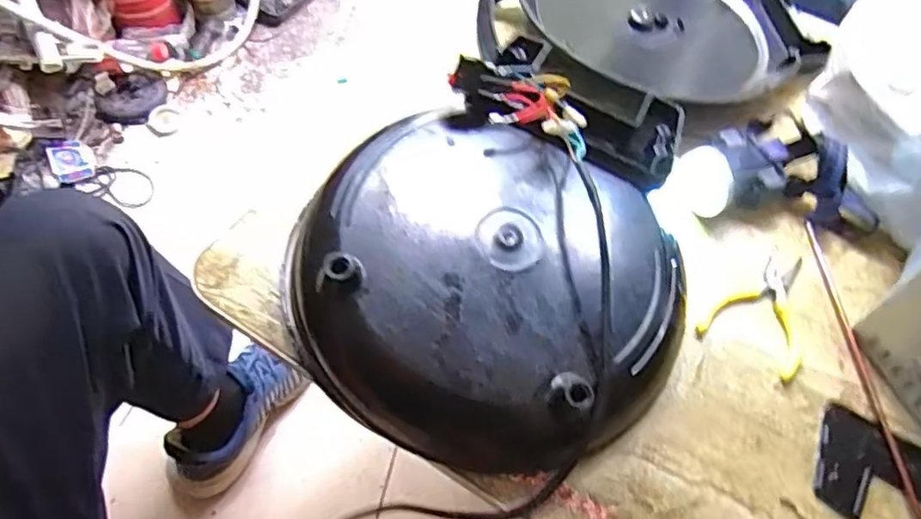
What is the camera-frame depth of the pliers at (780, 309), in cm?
52.4
